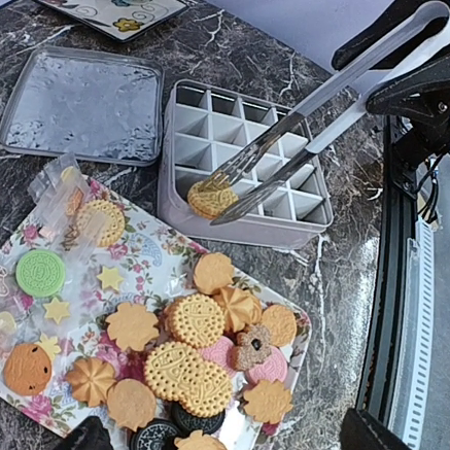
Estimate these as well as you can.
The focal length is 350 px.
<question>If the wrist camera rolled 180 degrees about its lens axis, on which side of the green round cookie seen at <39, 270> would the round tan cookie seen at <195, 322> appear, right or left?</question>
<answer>left</answer>
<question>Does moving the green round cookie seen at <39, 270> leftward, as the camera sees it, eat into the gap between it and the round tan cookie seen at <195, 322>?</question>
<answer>no</answer>
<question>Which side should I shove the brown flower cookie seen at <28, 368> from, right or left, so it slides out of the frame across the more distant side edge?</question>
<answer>left</answer>
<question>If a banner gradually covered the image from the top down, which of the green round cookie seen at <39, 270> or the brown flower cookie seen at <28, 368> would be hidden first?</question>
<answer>the green round cookie</answer>
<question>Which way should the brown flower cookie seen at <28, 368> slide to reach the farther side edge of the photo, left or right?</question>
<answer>right</answer>
